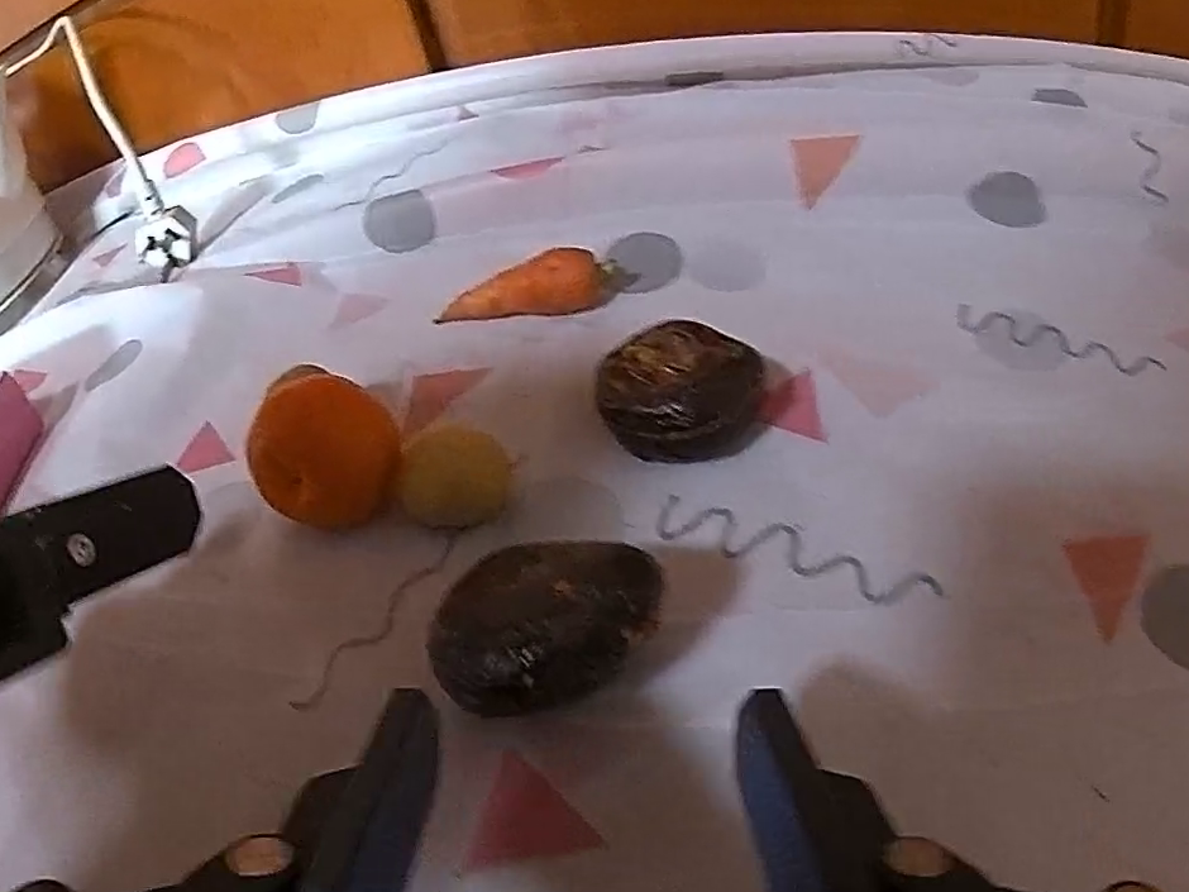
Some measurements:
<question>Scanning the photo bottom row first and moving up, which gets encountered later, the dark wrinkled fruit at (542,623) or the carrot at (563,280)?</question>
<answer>the carrot</answer>
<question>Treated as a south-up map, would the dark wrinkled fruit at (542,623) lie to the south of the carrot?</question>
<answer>no</answer>
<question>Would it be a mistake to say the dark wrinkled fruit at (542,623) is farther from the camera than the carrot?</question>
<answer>yes</answer>
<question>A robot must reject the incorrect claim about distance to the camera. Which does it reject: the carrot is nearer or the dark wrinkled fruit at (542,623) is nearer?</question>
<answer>the carrot is nearer</answer>
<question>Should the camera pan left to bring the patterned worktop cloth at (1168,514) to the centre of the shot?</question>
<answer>no</answer>
